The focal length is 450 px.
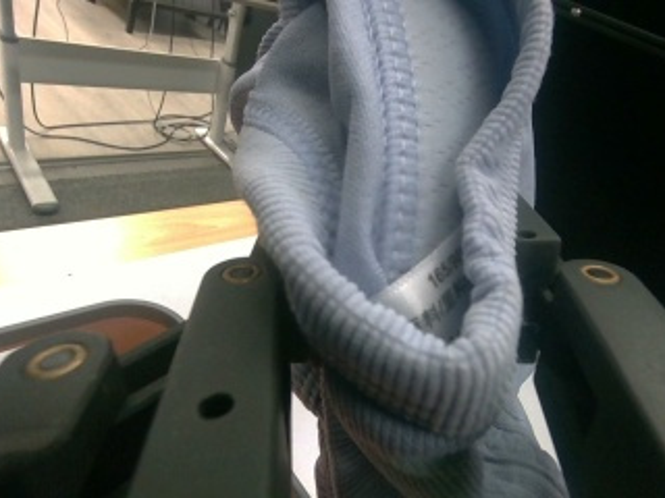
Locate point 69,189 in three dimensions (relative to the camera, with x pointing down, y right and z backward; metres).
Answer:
(-0.205, -0.904, -1.622)

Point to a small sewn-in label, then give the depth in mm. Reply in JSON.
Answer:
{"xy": [433, 297], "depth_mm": 76}

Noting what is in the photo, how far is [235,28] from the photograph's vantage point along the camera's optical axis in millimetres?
1942

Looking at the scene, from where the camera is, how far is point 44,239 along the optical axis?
0.472m

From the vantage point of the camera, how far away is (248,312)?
0.073 meters

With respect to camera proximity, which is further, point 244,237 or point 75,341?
point 244,237

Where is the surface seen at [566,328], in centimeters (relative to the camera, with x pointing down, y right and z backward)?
(1.3, 3.9, -7.2)

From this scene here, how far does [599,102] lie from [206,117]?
1950 mm

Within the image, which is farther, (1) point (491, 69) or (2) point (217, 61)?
(2) point (217, 61)

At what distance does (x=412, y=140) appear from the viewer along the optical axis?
0.082 m

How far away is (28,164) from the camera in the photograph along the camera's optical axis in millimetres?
1606

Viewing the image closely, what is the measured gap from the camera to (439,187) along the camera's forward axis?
0.082 metres

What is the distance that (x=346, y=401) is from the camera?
0.072 meters

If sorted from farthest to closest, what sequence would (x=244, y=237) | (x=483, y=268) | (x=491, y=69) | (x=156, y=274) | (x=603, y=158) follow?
(x=603, y=158) → (x=244, y=237) → (x=156, y=274) → (x=491, y=69) → (x=483, y=268)

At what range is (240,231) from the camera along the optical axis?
1.912ft

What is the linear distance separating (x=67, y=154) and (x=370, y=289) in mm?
2023

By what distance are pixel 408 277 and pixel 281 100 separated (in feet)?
0.143
